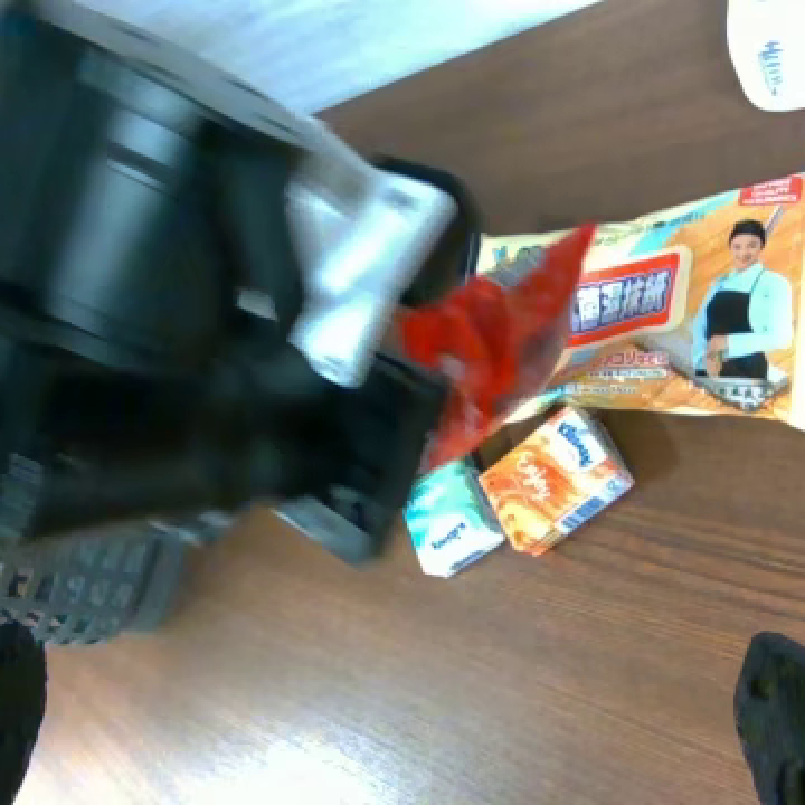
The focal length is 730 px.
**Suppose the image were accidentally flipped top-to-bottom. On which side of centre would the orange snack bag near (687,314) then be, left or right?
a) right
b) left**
a) right

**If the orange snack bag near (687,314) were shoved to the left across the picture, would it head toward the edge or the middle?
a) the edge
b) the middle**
b) the middle

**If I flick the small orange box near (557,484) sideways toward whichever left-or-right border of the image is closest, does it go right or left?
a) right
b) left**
a) right

